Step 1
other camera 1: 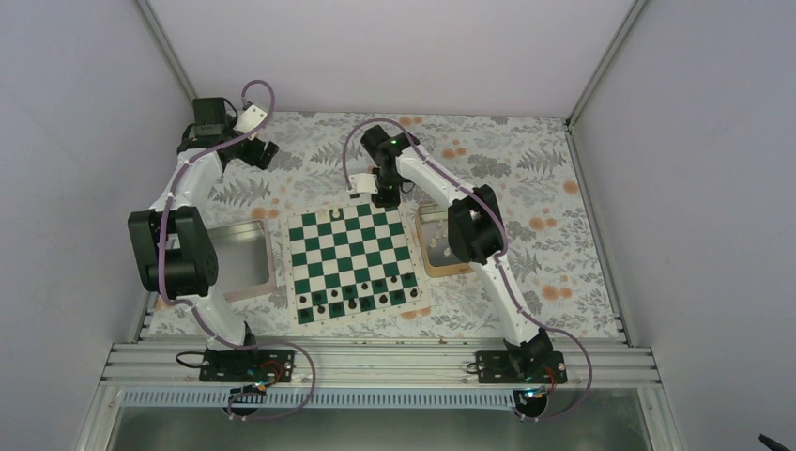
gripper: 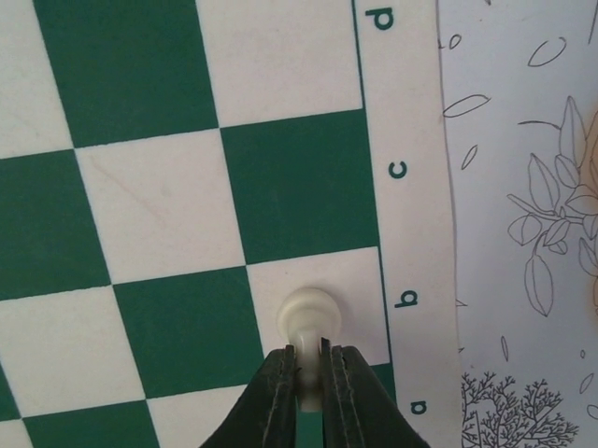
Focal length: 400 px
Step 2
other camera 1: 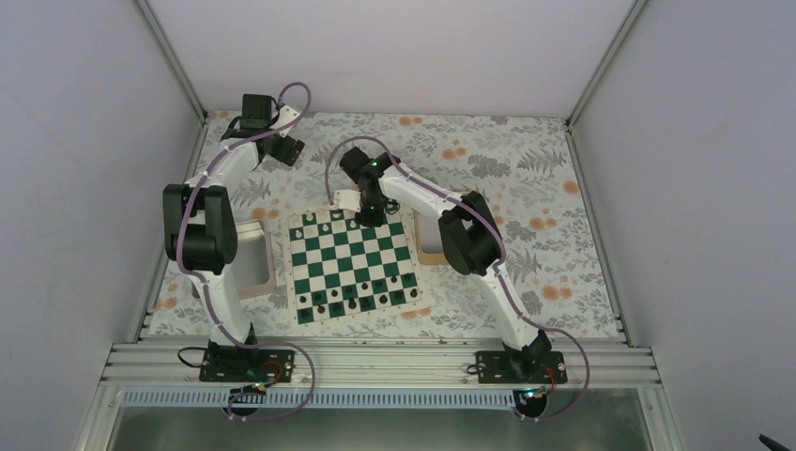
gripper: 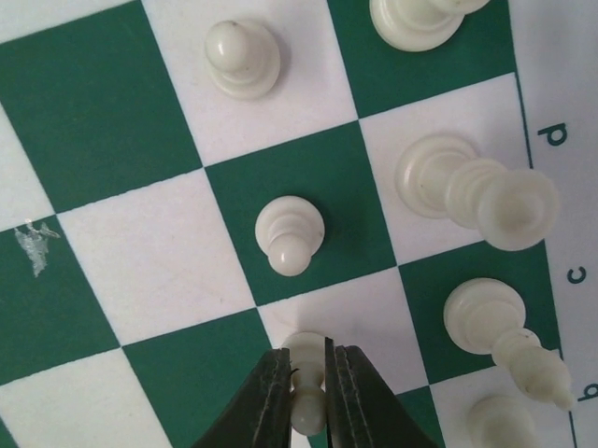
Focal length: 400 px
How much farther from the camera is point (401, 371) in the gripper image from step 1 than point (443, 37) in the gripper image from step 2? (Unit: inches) 1.5 in
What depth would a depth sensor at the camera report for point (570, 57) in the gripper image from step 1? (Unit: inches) 4.0 in
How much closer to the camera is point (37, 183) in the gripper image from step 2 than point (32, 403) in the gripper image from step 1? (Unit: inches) 1.0 in
